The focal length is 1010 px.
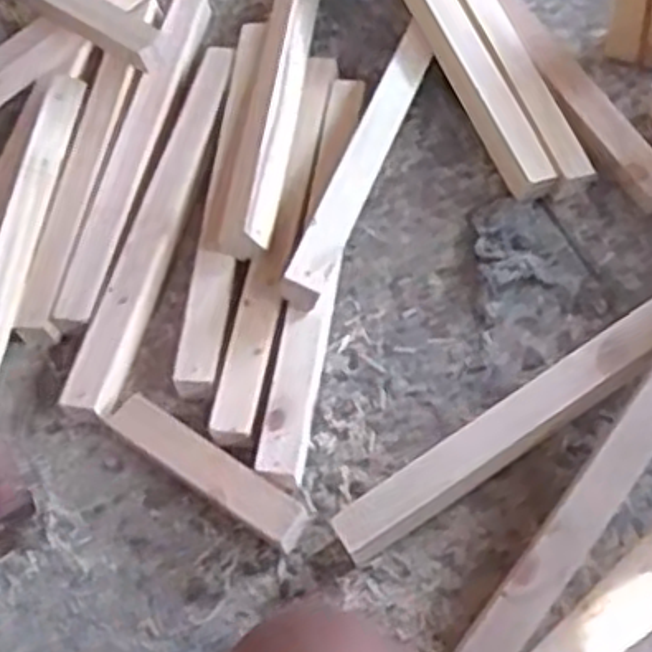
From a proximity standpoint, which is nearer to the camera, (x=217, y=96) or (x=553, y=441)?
(x=553, y=441)

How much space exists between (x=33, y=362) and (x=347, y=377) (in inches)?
11.40

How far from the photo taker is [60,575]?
84.8 centimetres

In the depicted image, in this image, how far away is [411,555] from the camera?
0.812 meters

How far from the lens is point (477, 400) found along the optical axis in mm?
876

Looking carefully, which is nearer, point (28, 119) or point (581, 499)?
point (581, 499)

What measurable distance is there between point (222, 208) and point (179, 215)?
4.3 cm

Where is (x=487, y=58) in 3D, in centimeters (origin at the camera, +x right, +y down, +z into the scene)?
(17.0, -28.1, 104.6)

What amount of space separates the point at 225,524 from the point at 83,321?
0.778 ft

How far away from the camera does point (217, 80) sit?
107.3cm

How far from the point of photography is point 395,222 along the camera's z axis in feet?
3.224

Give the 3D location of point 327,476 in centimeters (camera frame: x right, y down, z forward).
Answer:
(0.2, 12.8, 86.4)

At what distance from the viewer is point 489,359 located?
2.921 feet

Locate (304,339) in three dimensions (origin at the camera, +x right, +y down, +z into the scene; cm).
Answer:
(-1.8, 1.1, 88.8)

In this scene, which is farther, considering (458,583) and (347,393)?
(347,393)

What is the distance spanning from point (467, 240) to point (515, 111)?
0.505 ft

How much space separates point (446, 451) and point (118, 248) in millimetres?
380

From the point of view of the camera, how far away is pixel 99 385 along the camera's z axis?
0.895 metres

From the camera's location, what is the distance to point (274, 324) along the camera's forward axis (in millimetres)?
898

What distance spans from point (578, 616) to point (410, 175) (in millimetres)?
468

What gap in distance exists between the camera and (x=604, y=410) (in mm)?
840

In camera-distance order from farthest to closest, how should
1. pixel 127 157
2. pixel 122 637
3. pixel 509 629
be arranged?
1. pixel 127 157
2. pixel 122 637
3. pixel 509 629

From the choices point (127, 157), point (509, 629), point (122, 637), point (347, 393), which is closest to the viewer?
point (509, 629)
